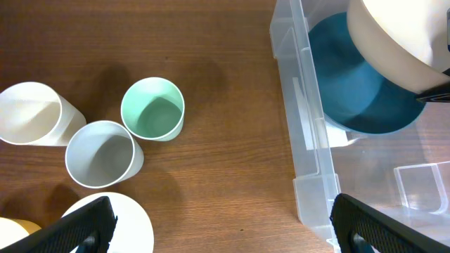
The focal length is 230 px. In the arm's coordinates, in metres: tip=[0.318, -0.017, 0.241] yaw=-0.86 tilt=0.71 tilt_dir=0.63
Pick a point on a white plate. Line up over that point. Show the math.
White plate: pixel (133, 239)
Spot straight below the gripper: (213, 191)
Offset right in the image ≈ -0.104 m
Offset up in the image ≈ -0.063 m
Image right, in the arm's axes = (cos(yaw), sin(yaw)) = (cos(-0.86), sin(-0.86)) = (0.652, -0.758)
Image up, in the arm's axes = (-sin(yaw), cos(yaw)) = (0.758, 0.652)
Move = offset right · image right + offset up · image up = -0.104 · (0.652, -0.758) + (-0.063) · (0.758, 0.652) = (-0.116, 0.038) m
Goal = tip + move = (0.318, -0.017) + (-0.116, 0.038) = (0.202, 0.021) m
Distance to move = √((-0.116)² + 0.038²) = 0.122 m
Lined up already (within 0.02 m)? 0.122 ≥ 0.02, so no
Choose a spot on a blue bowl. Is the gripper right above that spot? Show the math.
Blue bowl: pixel (368, 104)
Spot straight below the gripper: (213, 191)
Offset right in the image ≈ 0.260 m
Offset up in the image ≈ 0.144 m
Image right, in the arm's axes = (cos(yaw), sin(yaw)) = (cos(-0.86), sin(-0.86)) = (0.652, -0.758)
Image up, in the arm's axes = (-sin(yaw), cos(yaw)) = (0.758, 0.652)
Move = offset right · image right + offset up · image up = 0.260 · (0.652, -0.758) + 0.144 · (0.758, 0.652) = (0.279, -0.103) m
Goal = tip + move = (0.318, -0.017) + (0.279, -0.103) = (0.597, -0.120) m
Distance to move = √(0.279² + (-0.103)²) = 0.297 m
Lined up (within 0.02 m)? 0.297 ≥ 0.02, so no
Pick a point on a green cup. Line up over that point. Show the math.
Green cup: pixel (152, 108)
Spot straight below the gripper: (213, 191)
Offset right in the image ≈ -0.096 m
Offset up in the image ≈ 0.120 m
Image right, in the arm's axes = (cos(yaw), sin(yaw)) = (cos(-0.86), sin(-0.86)) = (0.652, -0.758)
Image up, in the arm's axes = (-sin(yaw), cos(yaw)) = (0.758, 0.652)
Move = offset right · image right + offset up · image up = -0.096 · (0.652, -0.758) + 0.120 · (0.758, 0.652) = (0.028, 0.151) m
Goal = tip + move = (0.318, -0.017) + (0.028, 0.151) = (0.346, 0.134) m
Distance to move = √(0.028² + 0.151²) = 0.154 m
Lined up already (within 0.02 m)? 0.154 ≥ 0.02, so no
